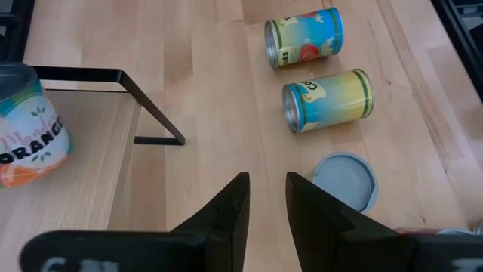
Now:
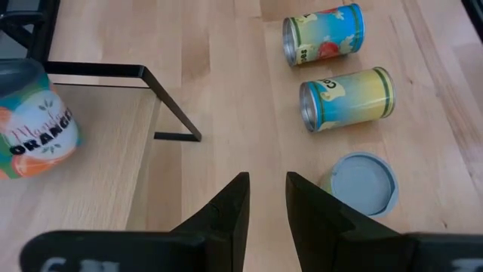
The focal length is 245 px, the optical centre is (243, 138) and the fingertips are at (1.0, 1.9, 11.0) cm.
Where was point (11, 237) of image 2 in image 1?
out of view
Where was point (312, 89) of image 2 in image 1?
[294, 91]
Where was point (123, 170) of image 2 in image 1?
[102, 177]
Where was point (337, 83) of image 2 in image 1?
[318, 85]
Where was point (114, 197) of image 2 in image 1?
[92, 205]
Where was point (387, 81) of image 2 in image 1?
[366, 83]
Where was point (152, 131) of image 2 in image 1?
[132, 136]
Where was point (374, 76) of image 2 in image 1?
[353, 78]
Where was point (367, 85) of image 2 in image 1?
[347, 86]
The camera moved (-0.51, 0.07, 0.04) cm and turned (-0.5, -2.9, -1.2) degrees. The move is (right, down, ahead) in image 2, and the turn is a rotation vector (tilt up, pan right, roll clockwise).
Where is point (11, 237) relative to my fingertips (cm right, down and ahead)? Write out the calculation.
Match in image 1: out of view, so can't triangulate
Estimated depth: about 18.4 cm
Right of the camera: about -17.6 cm
Down from the camera: about 7.5 cm
Offset = (right, down, depth) - fingertips = (-17.6, 7.5, 18.4) - (1.0, 1.9, 11.0) = (-18.6, 5.6, 7.4) cm
Would the fingertips close on that exact spot? no
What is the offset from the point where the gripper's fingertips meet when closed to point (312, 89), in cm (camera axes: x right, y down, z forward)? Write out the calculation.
Match in image 1: (294, 91)
Lens distortion: small
Without the rotation = (294, 91) rotated by (0.5, 2.9, 1.2) degrees = (308, 89)
Disparity in x = 308 - 312 = -4 px, too small to triangulate
Estimated depth: about 29.8 cm
Right of the camera = (x - centre x) * depth / focal length = (312 - 243) * 29.8 / 245 = 8.4 cm
Down from the camera = (y - centre y) * depth / focal length = (89 - 138) * 29.8 / 245 = -6.0 cm
Offset = (right, down, depth) - fingertips = (8.4, -6.0, 29.8) - (1.0, 1.9, 11.0) = (7.4, -7.9, 18.8) cm
Would the fingertips close on that exact spot? no
